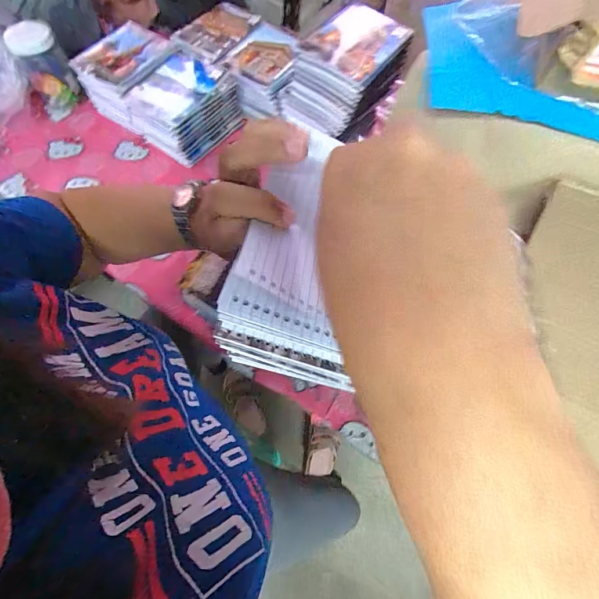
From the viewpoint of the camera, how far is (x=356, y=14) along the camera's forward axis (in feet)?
2.043

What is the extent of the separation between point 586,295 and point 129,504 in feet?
1.630

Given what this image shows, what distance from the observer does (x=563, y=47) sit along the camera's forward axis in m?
0.408

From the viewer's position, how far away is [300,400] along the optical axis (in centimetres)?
58.1

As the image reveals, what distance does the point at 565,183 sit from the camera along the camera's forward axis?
0.453m

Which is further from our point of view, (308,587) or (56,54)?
(308,587)

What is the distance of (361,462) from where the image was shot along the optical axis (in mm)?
1161

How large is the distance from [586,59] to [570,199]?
6.38 inches

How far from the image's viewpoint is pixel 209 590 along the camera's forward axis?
0.630 ft

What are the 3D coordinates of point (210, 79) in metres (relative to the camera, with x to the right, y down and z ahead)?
(-0.204, -0.508, 0.766)

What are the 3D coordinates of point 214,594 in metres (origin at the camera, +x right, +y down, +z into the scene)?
(-0.049, 0.170, 0.192)

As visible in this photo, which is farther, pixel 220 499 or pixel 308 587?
pixel 308 587

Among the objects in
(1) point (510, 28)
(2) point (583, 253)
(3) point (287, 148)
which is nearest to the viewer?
(3) point (287, 148)

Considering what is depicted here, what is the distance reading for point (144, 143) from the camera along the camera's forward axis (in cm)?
79.5

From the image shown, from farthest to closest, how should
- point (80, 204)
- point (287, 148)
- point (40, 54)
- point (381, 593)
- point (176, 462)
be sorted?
point (381, 593), point (40, 54), point (80, 204), point (176, 462), point (287, 148)

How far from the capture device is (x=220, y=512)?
246 millimetres

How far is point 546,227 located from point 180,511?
0.513 m

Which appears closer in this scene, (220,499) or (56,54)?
(220,499)

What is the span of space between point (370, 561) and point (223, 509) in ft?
3.496

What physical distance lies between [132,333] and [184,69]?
0.722 m

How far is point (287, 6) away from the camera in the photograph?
109.3 centimetres

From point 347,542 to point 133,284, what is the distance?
105.2 cm

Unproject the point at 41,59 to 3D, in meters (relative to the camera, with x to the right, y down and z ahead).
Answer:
(-0.582, -0.541, 0.749)
